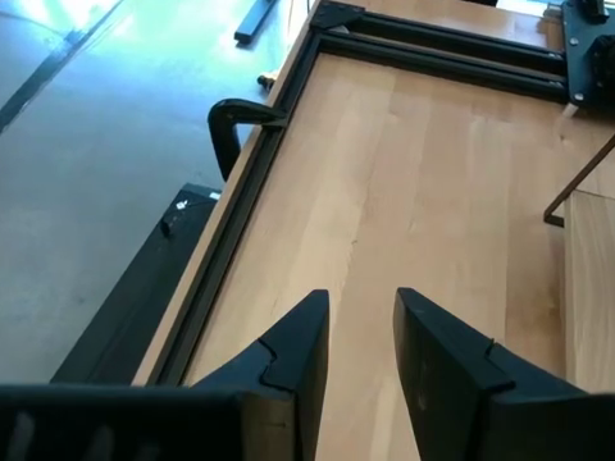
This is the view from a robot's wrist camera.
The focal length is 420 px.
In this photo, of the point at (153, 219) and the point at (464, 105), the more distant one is the point at (153, 219).
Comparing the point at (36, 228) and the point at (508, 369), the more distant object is the point at (36, 228).
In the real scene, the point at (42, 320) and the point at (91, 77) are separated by one hundred eight centimetres, point to point.
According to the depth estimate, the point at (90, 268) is one hundred thirty centimetres from the camera.
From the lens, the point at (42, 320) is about one hundred twenty centimetres away.
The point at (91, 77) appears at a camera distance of one hundred seventy-eight centimetres.
